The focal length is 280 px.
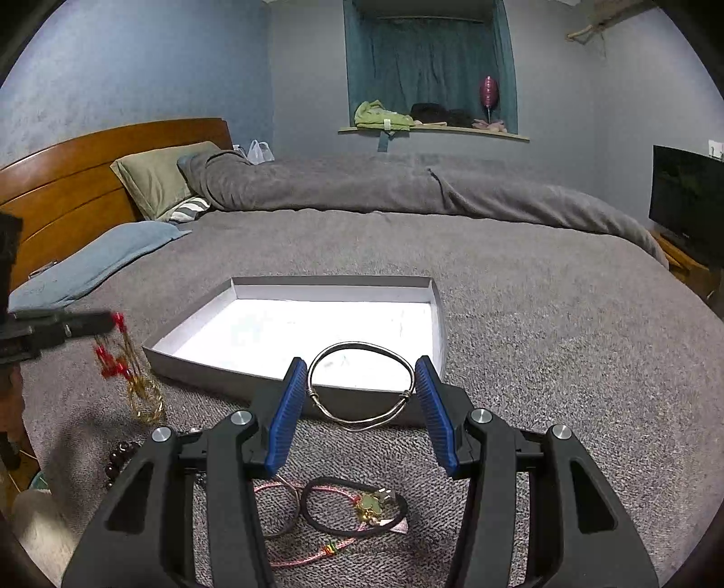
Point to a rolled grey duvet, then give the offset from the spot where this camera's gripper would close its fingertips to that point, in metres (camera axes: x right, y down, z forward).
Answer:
(362, 185), offset (0.013, -0.381, 0.686)

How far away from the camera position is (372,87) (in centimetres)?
213.2

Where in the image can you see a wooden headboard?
[68,180]

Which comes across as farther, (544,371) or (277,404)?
(544,371)

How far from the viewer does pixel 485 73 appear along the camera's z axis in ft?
6.173

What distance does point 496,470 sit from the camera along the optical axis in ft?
0.173

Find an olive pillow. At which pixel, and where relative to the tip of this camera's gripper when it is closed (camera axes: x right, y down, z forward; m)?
[153, 177], offset (-0.906, -0.570, 0.776)

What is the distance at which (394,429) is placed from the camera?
181mm

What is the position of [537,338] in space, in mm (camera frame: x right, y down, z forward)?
(192, 44, 251)

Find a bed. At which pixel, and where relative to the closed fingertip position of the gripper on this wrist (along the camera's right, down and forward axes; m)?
(520, 316), offset (0.191, -0.013, 0.161)

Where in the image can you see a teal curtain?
(425, 59)

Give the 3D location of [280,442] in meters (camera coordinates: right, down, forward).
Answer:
(-0.023, 0.043, 0.073)

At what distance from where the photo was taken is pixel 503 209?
669 mm

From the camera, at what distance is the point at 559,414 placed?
0.533 feet

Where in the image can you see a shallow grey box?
[226, 367]

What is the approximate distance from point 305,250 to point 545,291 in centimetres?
44.6

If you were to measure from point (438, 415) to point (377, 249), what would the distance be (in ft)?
1.528

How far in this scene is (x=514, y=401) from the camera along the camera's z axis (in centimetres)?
18.6

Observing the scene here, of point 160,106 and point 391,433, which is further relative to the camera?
point 160,106

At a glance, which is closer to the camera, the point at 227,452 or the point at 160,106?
the point at 227,452

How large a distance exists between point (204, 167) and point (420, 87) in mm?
2345

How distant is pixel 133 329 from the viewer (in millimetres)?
330

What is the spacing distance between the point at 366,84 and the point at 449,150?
3.340ft
